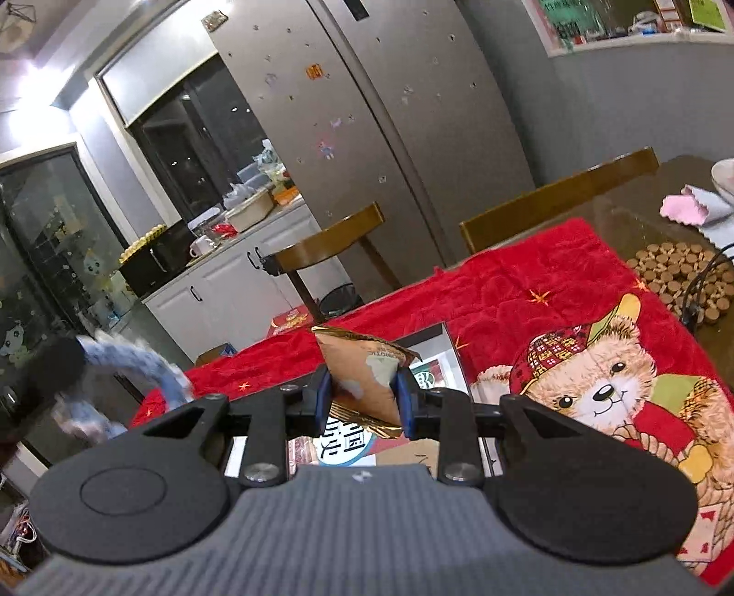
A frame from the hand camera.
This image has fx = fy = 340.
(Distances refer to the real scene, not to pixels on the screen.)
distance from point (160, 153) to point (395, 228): 6ft
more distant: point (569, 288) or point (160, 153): Point (160, 153)
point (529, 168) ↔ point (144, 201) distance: 8ft
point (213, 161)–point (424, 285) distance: 7ft
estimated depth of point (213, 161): 7ft
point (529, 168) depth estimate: 4ft
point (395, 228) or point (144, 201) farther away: Point (144, 201)
